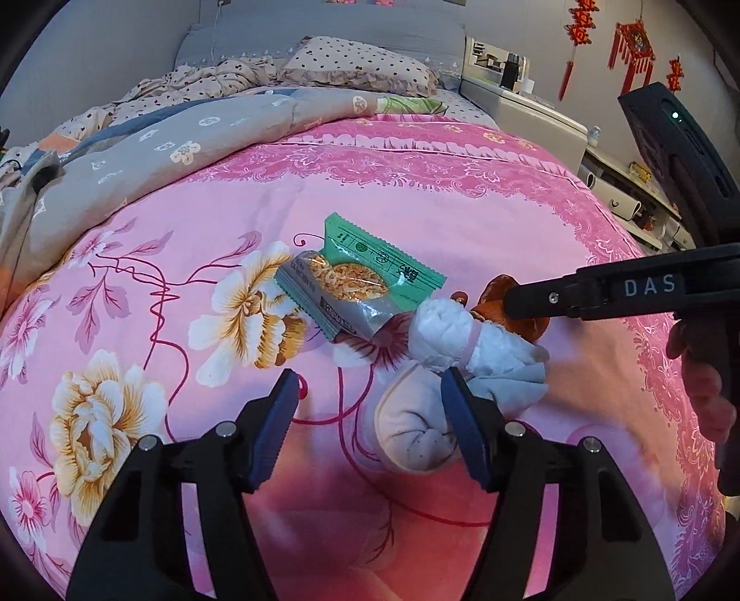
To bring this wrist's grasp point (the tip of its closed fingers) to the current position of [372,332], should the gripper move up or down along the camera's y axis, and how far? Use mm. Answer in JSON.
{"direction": "up", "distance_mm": 20}

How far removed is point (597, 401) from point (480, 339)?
0.113 m

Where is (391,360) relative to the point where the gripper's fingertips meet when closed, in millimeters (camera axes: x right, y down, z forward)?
(11, -2, 23)

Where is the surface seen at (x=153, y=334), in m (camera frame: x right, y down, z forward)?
(-0.140, 0.022, 0.143)

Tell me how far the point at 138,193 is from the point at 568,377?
461 millimetres

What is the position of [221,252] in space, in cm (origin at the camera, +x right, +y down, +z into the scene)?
(-11.7, -3.7, 19.8)

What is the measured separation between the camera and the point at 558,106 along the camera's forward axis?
4.905ft

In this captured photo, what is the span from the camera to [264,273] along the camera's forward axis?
0.602ft

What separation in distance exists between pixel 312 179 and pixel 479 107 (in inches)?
46.99

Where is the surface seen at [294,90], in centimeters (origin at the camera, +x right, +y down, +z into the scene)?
(-19.9, -54.2, 56.8)

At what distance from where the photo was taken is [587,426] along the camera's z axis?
124 millimetres

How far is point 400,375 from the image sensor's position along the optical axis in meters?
0.121

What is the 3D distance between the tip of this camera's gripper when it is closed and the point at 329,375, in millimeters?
25

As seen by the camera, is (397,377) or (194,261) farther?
(194,261)

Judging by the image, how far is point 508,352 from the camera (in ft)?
0.393

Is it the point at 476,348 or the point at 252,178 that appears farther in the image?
the point at 252,178

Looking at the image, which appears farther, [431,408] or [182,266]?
[182,266]

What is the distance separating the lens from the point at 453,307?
13.0 centimetres

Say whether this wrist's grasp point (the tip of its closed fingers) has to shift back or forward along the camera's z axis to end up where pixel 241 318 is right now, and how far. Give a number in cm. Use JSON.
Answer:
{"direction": "forward", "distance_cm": 3.0}

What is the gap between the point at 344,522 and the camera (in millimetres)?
93

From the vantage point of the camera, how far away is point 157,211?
22.9cm

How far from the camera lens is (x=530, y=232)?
0.251 m

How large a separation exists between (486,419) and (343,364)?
0.087 meters

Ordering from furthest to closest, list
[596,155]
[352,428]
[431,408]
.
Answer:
1. [596,155]
2. [352,428]
3. [431,408]

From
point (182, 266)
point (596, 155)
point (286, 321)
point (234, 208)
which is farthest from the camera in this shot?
point (596, 155)

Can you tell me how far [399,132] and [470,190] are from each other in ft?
0.670

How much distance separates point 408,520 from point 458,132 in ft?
1.843
